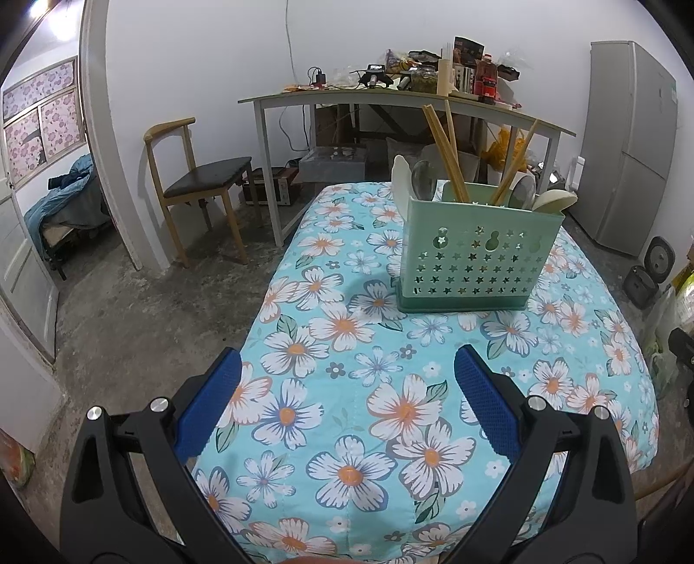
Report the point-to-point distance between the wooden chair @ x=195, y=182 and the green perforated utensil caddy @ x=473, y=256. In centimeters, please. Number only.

110.2

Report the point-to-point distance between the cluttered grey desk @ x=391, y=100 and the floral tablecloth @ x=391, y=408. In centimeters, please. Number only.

83.9

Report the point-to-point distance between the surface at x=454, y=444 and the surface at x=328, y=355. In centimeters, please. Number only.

14.9

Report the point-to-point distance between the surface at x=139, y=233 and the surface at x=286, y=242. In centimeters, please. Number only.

78.0

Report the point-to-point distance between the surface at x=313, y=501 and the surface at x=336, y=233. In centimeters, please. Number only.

37.2

